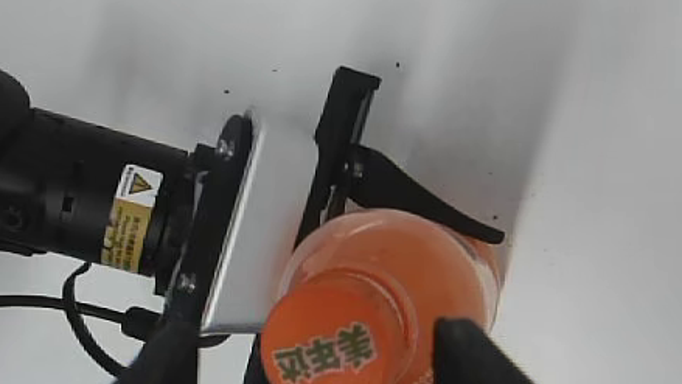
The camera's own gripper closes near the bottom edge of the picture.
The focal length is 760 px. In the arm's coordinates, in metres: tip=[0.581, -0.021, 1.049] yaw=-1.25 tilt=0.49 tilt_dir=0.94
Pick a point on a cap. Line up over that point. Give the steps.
Cap: at (342, 345)
Where the gripper would land: (359, 343)
Gap right in the picture ≈ -0.003 m
Gap up in the picture ≈ 0.000 m
Picture right, in the arm's axes = (cos(yaw), sin(yaw)) = (cos(-1.25), sin(-1.25)) = (0.315, -0.949)
Picture up, in the arm's axes = (-sin(yaw), cos(yaw)) = (0.949, 0.315)
Move = gap right × picture right + gap up × picture up = -0.003 × (0.315, -0.949) + 0.000 × (0.949, 0.315) = (-0.001, 0.003) m
Target = tip + move = (0.581, -0.021) + (-0.001, 0.003) = (0.580, -0.018) m
Length of the move = √((-0.001)² + 0.003²) = 0.003 m
Already lined up (within 0.02 m)? 0.003 < 0.02, so yes
